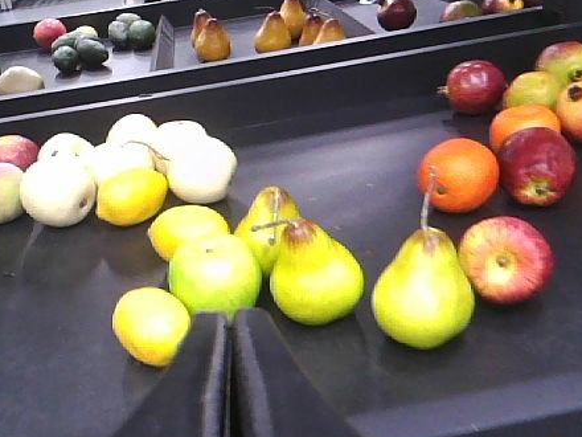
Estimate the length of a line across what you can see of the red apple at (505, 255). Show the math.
Real size ≈ 6.7 cm
Edge pixels: (484, 220), (530, 296)
Size in pixels = √((530 − 484)² + (296 − 220)²) = 89 px
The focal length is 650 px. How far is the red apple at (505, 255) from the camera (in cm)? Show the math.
Depth = focal length × real size / size in pixels = 650 × 6.7 / 89 = 48.9 cm
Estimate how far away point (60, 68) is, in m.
1.432
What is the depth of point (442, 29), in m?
1.101
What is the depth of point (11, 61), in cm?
161.2
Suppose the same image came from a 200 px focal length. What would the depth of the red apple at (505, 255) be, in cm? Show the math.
Depth = focal length × real size / size in pixels = 200 × 6.7 / 89 = 15.1 cm
